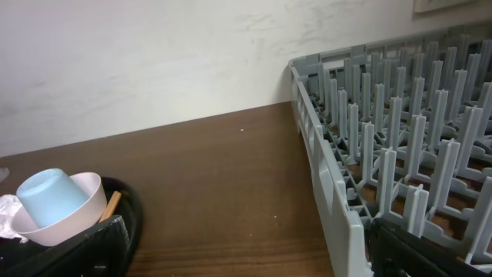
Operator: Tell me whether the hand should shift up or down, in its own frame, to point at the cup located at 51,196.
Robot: To aim directly at the cup located at 51,196, the end effector must shift, in its own frame, down.
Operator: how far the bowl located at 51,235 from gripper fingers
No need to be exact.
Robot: The fingertips are 34 cm from the bowl located at 51,235.
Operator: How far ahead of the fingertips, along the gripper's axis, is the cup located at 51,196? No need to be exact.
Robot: 19 cm ahead.
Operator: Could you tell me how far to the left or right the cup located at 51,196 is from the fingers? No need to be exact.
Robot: I'd say 25 cm to the left.
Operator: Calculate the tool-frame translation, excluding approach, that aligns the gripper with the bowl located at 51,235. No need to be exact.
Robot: In the gripper frame, pointing the fingers straight at the bowl located at 51,235 calls for a shift of 25 cm to the left and 17 cm down.
